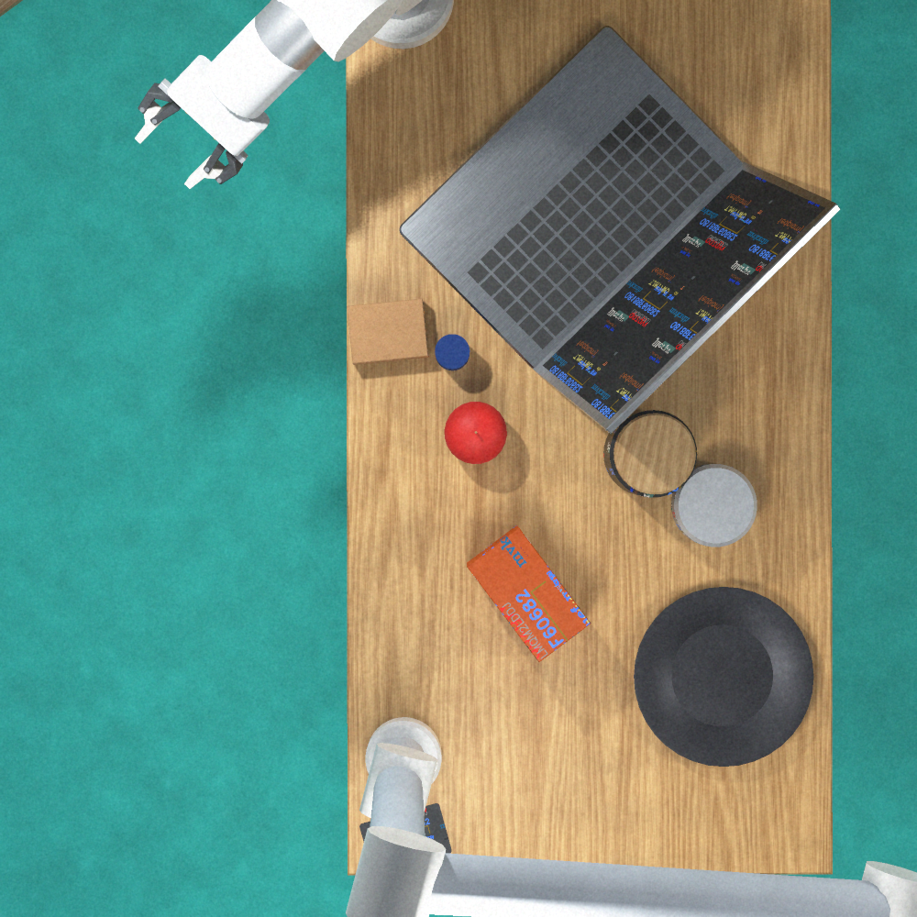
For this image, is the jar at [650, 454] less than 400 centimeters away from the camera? Yes.
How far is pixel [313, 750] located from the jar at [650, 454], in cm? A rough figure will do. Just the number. 112
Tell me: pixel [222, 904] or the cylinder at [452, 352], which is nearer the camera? cylinder at [452, 352]
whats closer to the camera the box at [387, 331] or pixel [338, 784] box at [387, 331]
